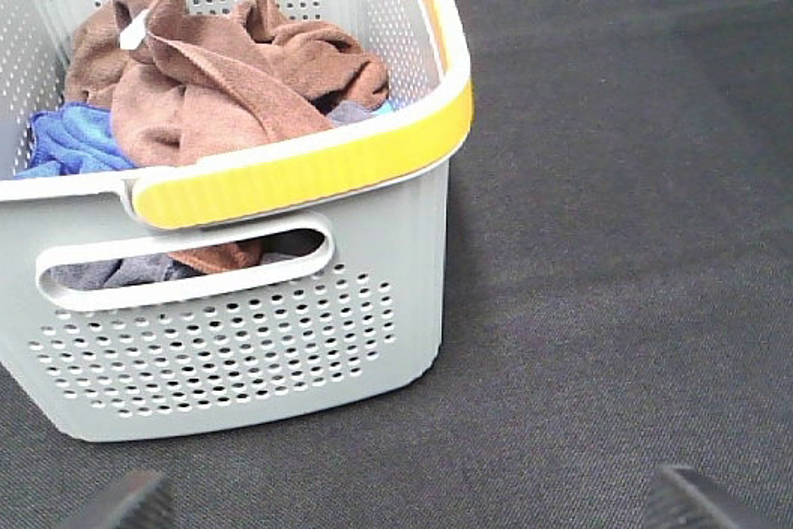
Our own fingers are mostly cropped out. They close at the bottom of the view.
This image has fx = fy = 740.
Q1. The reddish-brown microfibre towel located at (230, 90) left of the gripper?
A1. yes

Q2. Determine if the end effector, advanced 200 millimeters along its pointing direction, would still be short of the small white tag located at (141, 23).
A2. yes

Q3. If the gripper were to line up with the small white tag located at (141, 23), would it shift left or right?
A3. Left for the small white tag located at (141, 23).

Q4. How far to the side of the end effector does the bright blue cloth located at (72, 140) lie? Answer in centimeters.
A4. Approximately 20.6 centimeters to the left.

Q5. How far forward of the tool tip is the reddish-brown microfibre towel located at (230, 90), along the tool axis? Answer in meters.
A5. Still 0.333 meters.

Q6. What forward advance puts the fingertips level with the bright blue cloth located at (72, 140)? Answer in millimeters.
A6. Roughly 385 millimeters ahead of the tips.

